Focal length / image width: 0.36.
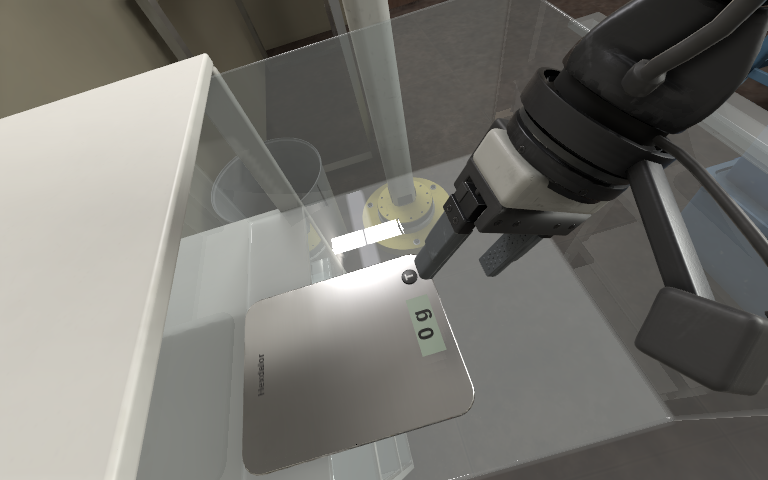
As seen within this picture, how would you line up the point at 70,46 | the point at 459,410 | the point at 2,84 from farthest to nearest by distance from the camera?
the point at 70,46, the point at 2,84, the point at 459,410

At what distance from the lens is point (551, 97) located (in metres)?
0.121

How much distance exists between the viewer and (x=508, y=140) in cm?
14.6

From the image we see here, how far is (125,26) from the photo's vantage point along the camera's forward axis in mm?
797

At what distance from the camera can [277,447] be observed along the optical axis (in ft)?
0.892

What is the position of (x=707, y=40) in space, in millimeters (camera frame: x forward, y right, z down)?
(85, 92, -56)

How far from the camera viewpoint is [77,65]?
0.614m

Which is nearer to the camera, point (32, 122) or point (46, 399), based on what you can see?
point (46, 399)

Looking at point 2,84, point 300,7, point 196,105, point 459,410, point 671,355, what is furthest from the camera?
point 300,7

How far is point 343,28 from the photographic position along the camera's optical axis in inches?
38.35

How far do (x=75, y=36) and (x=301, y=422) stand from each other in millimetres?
894

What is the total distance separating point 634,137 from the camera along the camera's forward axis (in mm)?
118

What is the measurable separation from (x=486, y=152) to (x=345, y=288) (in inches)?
9.32

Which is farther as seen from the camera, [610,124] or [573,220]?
[573,220]

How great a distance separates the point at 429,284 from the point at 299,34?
2651 millimetres

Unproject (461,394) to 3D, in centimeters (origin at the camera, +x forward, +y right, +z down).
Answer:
(26.8, 6.9, 13.7)

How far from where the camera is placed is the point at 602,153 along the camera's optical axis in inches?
4.56

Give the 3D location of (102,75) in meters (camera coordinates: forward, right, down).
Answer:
(0.670, -0.626, -0.366)

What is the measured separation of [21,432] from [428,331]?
10.33 inches

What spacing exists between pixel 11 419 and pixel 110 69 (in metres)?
0.888

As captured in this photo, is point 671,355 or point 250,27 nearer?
point 671,355

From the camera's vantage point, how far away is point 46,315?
146 mm

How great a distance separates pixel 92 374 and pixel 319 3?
2736mm
